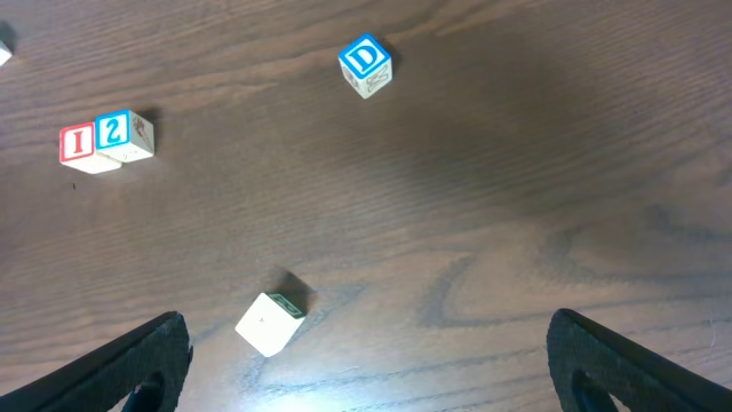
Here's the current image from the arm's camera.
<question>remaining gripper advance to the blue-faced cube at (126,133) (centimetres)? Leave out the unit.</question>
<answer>20.9</answer>
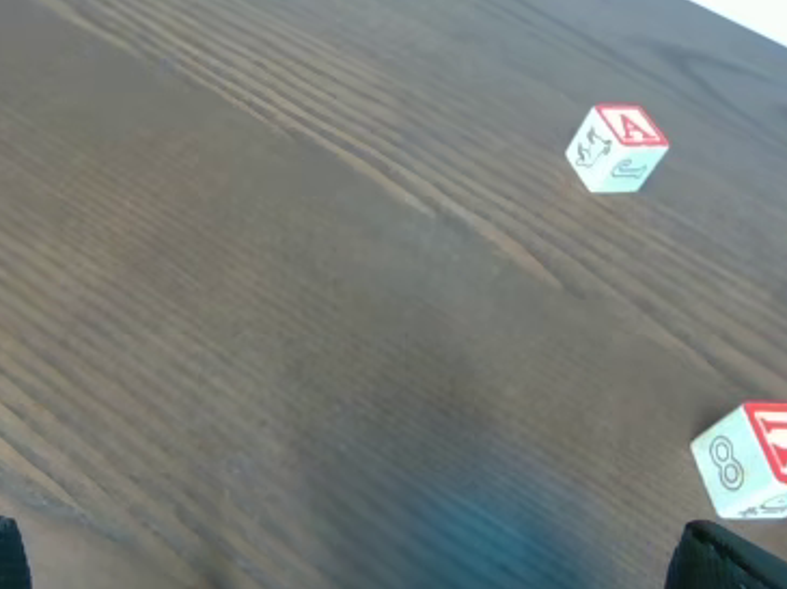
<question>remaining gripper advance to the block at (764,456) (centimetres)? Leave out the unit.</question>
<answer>11.5</answer>
